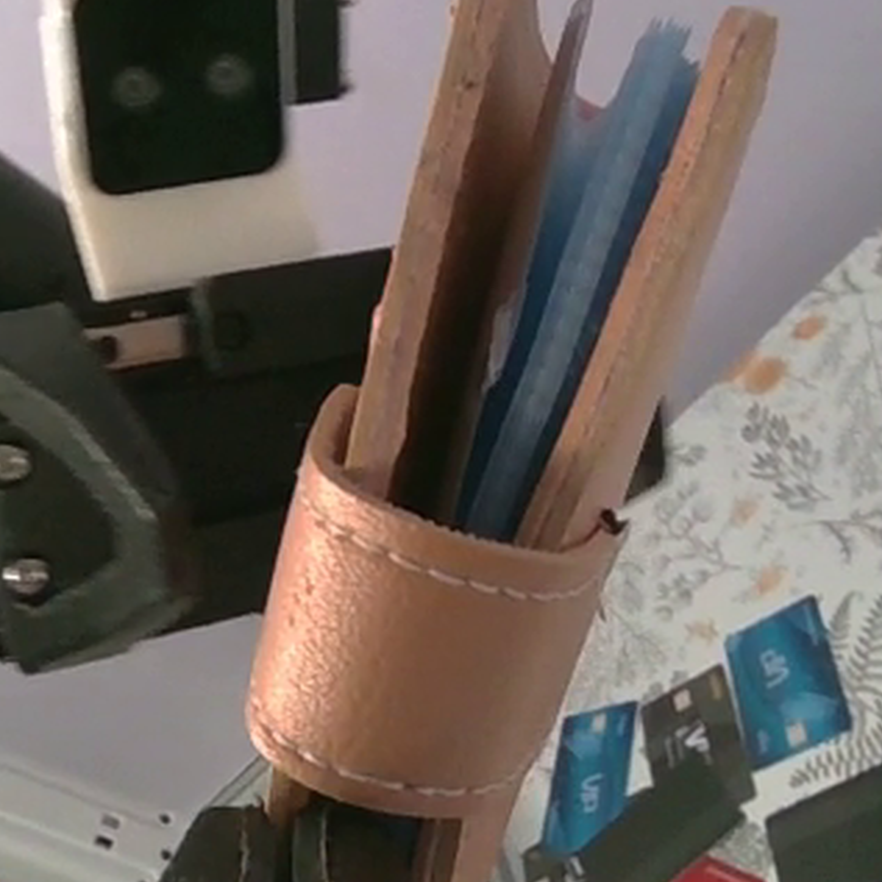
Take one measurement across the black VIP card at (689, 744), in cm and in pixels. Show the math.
Real size: about 4.9 cm
Edge pixels: (646, 755), (738, 732)
Apparent size = sqrt((738 - 646)^2 + (755 - 732)^2) = 95 px
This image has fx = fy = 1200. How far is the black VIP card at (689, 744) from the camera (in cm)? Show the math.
Distance from the camera = focal length * real size / apparent size = 1200 * 4.9 / 95 = 61.9 cm
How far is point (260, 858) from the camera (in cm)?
8.2
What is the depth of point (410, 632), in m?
0.085
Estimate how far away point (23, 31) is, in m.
0.682
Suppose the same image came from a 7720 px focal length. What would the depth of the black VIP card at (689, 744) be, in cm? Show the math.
Distance from the camera = focal length * real size / apparent size = 7720 * 4.9 / 95 = 398.2 cm
